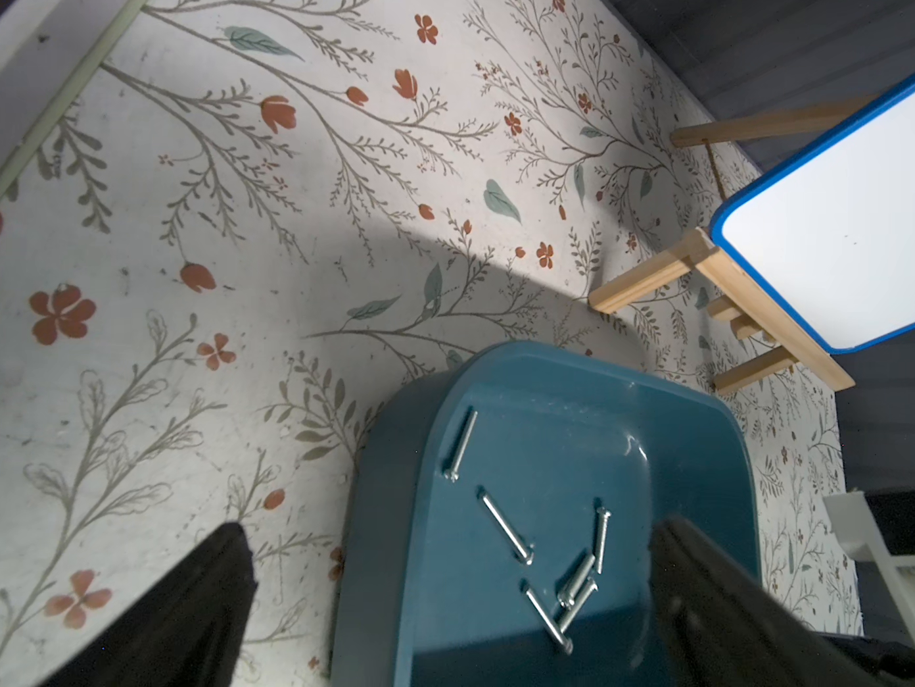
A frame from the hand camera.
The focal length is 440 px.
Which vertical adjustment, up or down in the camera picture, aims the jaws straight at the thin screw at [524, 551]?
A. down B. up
A.

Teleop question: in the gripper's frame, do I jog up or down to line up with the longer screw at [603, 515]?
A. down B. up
A.

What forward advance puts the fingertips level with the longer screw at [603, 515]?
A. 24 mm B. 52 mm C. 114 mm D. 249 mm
C.

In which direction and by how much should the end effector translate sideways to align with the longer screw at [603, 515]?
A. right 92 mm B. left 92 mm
A.

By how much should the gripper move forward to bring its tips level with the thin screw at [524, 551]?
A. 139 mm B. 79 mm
B.

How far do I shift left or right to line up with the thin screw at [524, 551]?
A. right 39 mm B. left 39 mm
A.

